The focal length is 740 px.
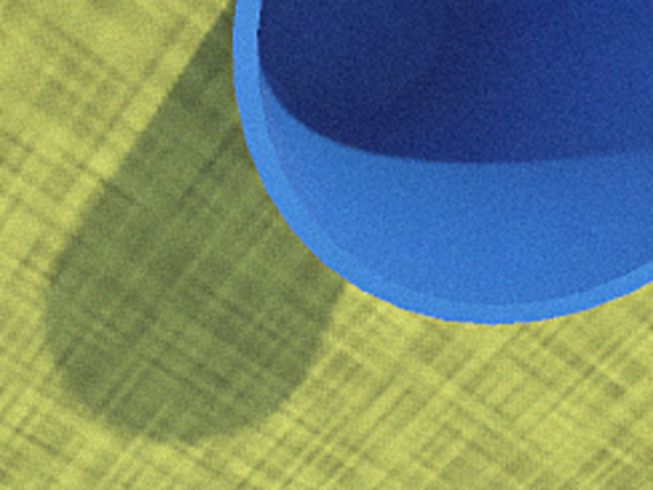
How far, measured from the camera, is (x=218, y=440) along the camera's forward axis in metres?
0.23

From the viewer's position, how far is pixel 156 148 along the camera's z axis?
0.20 metres

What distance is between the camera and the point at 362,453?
0.24m

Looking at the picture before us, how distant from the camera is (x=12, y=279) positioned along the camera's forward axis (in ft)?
0.65

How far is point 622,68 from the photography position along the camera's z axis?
0.14 metres

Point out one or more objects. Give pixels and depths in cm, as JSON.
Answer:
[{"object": "cup", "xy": [541, 33], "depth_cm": 16.1}]

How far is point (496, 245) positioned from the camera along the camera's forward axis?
0.421ft

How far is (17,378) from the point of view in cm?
20.8

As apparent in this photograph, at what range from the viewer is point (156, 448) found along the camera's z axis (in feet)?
0.74
